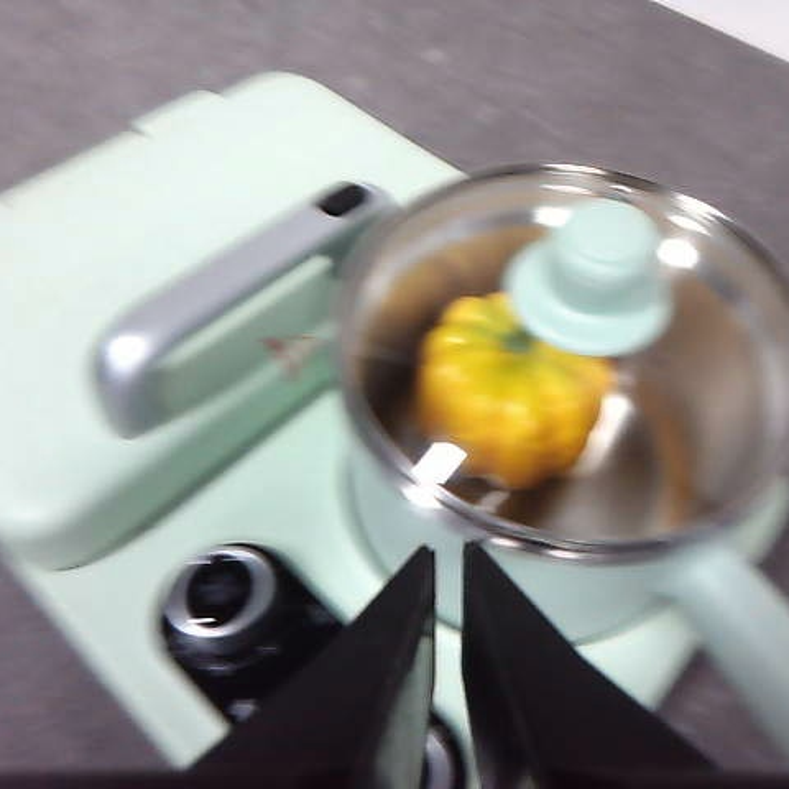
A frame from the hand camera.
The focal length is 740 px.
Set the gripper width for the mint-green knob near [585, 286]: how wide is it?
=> 0.043 metres
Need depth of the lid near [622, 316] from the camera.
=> 0.216 metres
